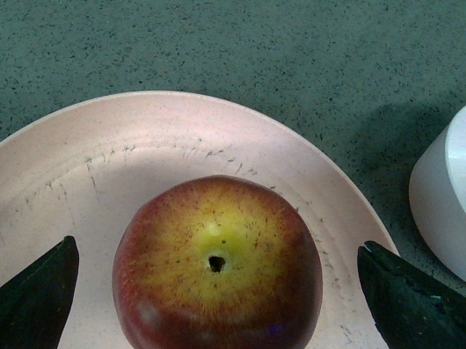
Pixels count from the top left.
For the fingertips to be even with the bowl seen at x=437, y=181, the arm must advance 7.4 cm.
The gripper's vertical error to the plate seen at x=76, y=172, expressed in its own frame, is 2.2 cm down.
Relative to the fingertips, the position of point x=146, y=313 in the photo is lower.
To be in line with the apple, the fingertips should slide 0.1 cm right.
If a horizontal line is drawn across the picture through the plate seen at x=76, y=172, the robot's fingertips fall below it.
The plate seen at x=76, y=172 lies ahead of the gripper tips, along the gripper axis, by 8.7 cm.
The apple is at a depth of 10.2 cm.
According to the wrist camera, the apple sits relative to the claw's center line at 0.8 cm down.
